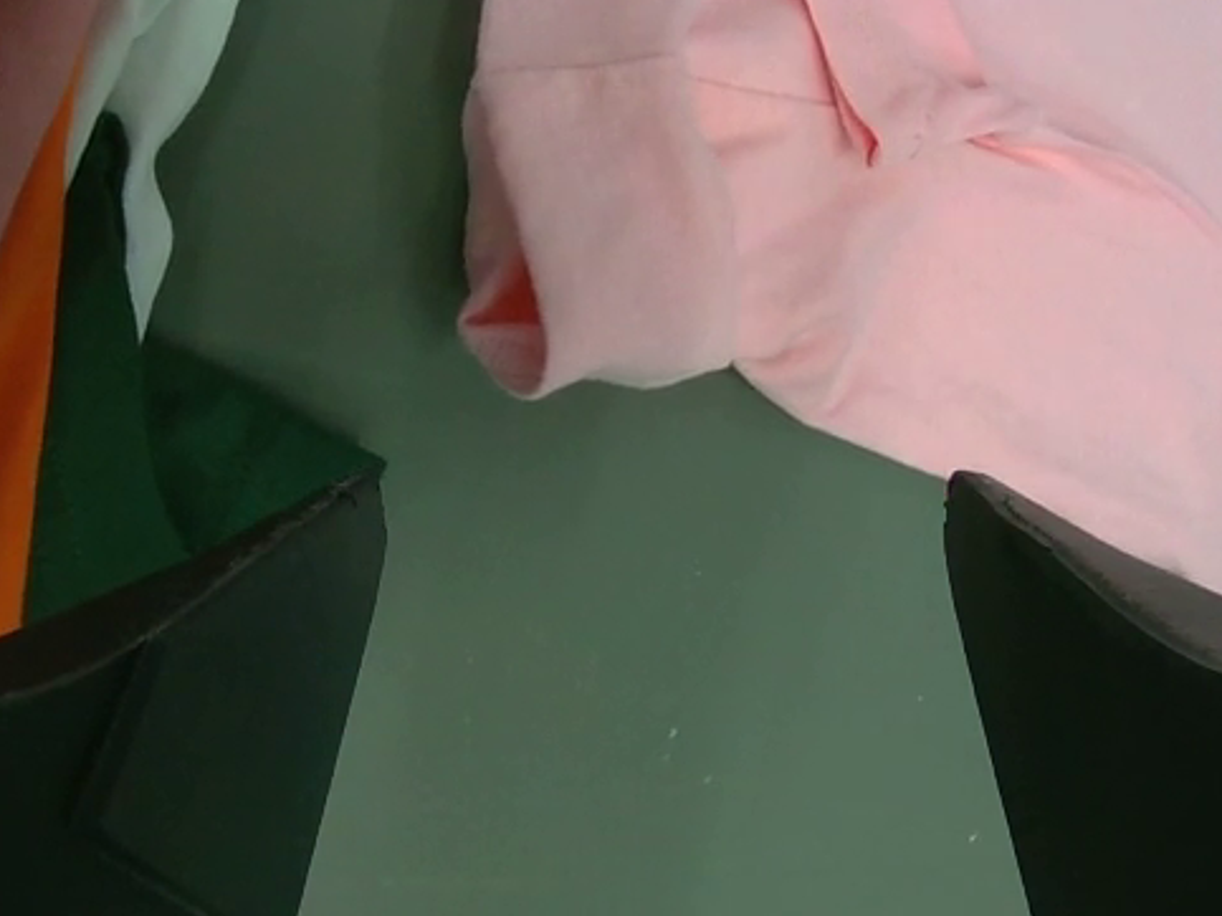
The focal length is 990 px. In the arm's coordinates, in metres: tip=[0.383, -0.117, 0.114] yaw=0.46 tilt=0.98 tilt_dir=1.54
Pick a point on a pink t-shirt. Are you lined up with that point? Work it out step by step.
Pink t-shirt: pixel (990, 105)
Spot straight below the gripper: (429, 440)
Error right in the picture ~ 0.176 m
Error up in the picture ~ 0.094 m
Picture right, in the arm's axes = (cos(yaw), sin(yaw)) = (cos(0.46), sin(0.46)) = (0.896, 0.444)
Picture up, in the arm's axes = (-sin(yaw), cos(yaw)) = (-0.444, 0.896)
Move = error right * picture right + error up * picture up = 0.176 * (0.896, 0.444) + 0.094 * (-0.444, 0.896) = (0.116, 0.162) m
Target = tip + move = (0.383, -0.117) + (0.116, 0.162) = (0.499, 0.045) m
Distance to move = sqrt(0.116**2 + 0.162**2) = 0.199 m
Lined up (within 0.02 m)? 0.199 >= 0.02, so no
